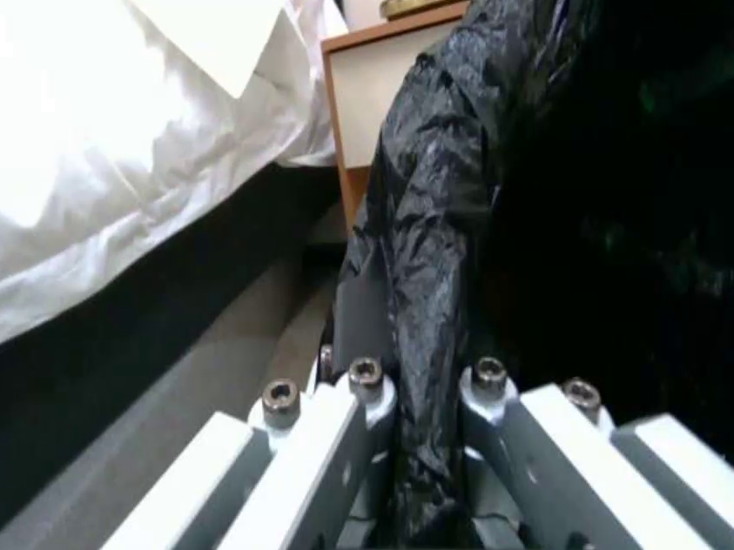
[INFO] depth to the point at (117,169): 40.8 cm.
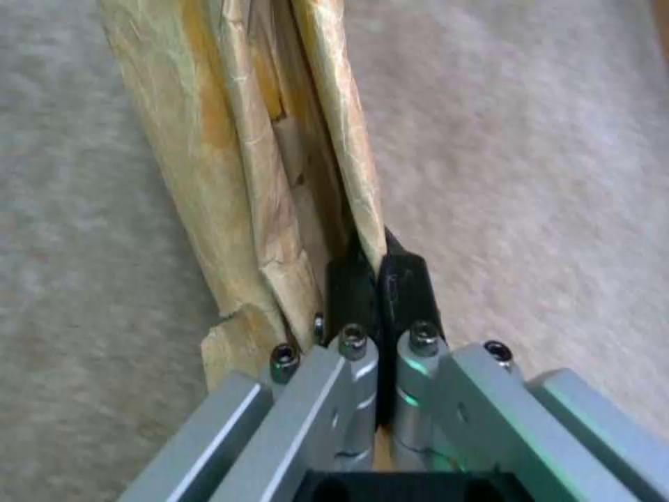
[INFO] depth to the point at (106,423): 11.5 cm.
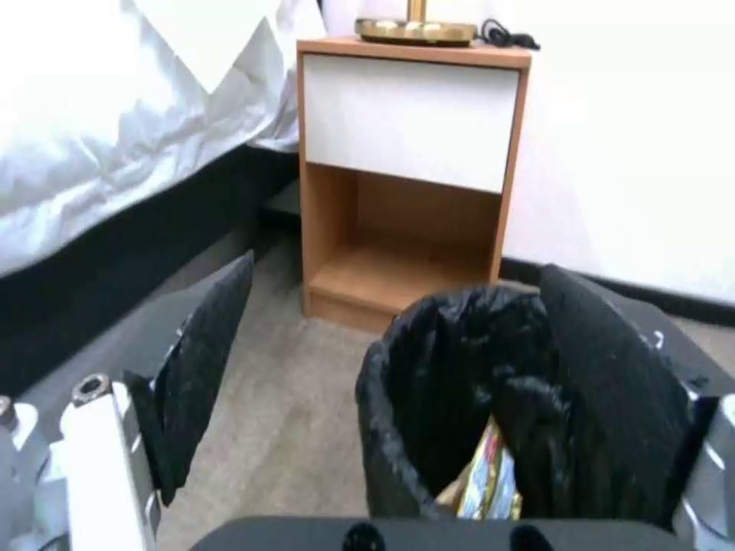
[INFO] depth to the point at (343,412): 67.5 cm.
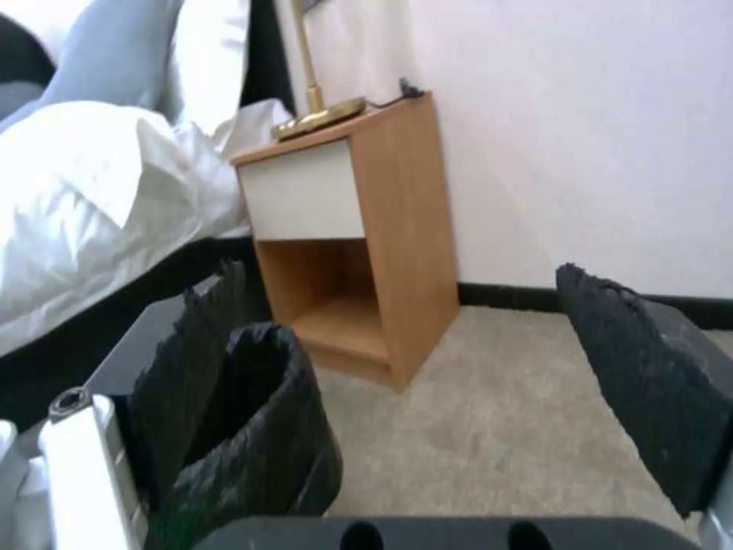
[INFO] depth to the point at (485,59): 81.6 cm.
